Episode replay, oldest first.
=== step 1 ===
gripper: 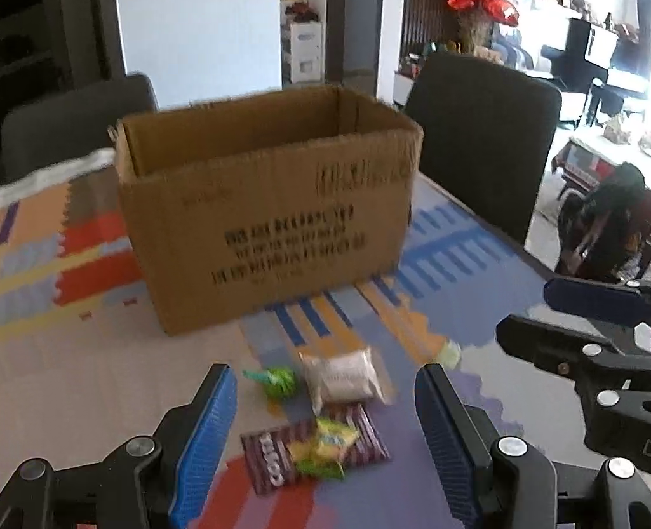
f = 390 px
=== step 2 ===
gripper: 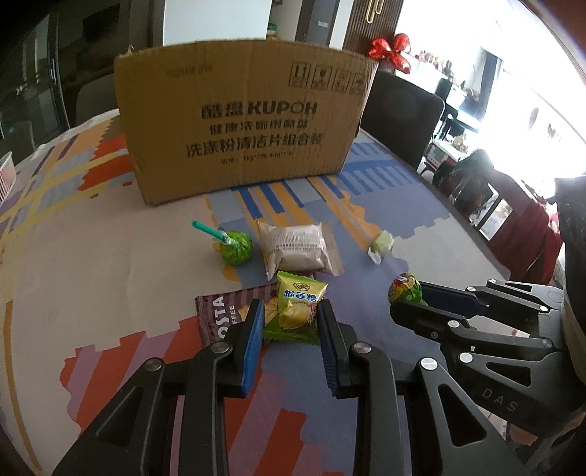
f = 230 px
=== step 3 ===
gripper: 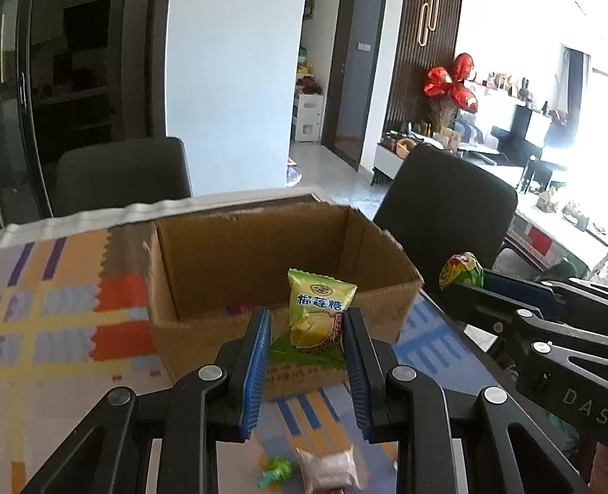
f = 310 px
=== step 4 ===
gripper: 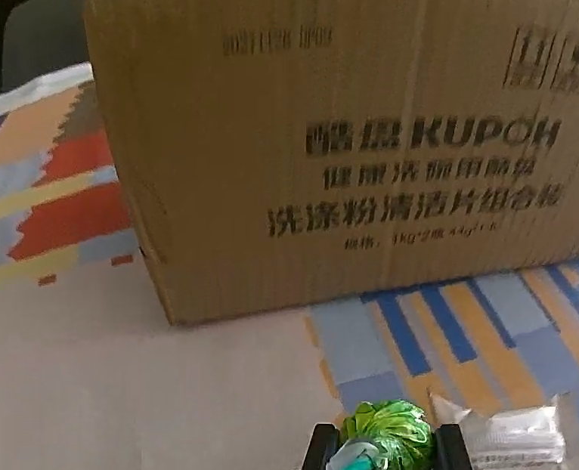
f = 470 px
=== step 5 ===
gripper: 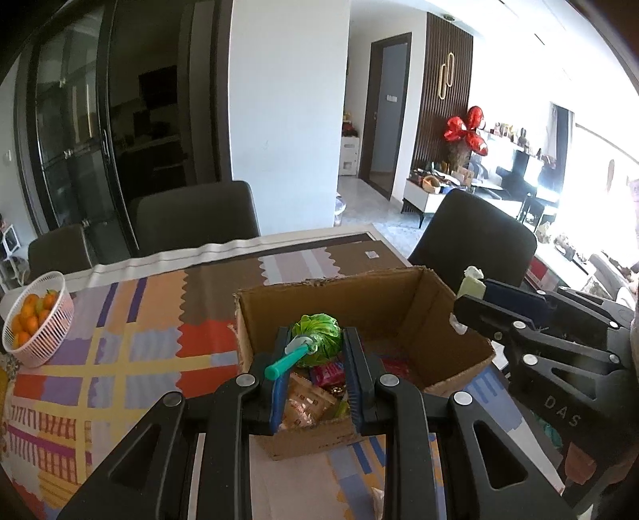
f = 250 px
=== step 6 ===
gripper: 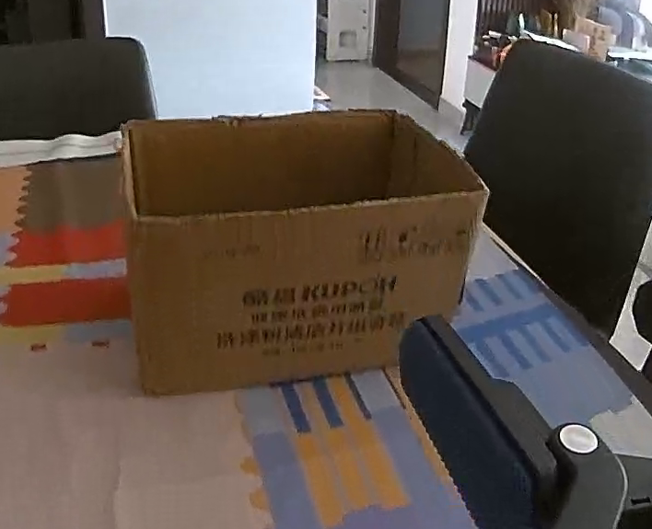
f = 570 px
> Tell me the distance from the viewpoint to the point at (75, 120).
32.4 in
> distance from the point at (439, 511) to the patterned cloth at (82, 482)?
9.0 in
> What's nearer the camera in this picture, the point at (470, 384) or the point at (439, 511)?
the point at (470, 384)
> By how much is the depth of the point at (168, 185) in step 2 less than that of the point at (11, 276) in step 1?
7.4 in
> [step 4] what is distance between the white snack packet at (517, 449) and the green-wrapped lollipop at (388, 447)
2.6 in
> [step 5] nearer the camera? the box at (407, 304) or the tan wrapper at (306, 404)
the tan wrapper
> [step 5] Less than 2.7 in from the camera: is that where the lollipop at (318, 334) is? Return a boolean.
false
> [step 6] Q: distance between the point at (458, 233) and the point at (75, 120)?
27.3 in
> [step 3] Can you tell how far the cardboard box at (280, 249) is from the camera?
14.6 in
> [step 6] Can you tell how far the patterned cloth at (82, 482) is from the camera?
12.7 in
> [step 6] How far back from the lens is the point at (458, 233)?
14.8 in
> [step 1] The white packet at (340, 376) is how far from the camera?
10.7 in
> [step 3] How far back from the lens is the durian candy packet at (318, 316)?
4.8 in
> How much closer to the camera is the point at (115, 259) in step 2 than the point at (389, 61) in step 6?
143.1 in
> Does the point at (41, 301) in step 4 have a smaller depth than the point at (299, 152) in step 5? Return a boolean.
true
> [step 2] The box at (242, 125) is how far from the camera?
6.7 in
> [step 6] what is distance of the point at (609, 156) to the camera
31.4 in
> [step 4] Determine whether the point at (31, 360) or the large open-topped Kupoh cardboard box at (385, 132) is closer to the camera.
the large open-topped Kupoh cardboard box at (385, 132)
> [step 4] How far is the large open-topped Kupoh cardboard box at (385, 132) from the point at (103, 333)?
6.5 in
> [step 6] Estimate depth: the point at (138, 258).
12.4 in
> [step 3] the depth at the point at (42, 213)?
48.5 in
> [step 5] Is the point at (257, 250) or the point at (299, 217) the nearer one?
the point at (257, 250)
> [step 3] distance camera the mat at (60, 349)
11.8 in
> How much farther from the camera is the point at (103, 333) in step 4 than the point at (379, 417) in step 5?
6.2 in
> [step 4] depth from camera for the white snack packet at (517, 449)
5.2 in
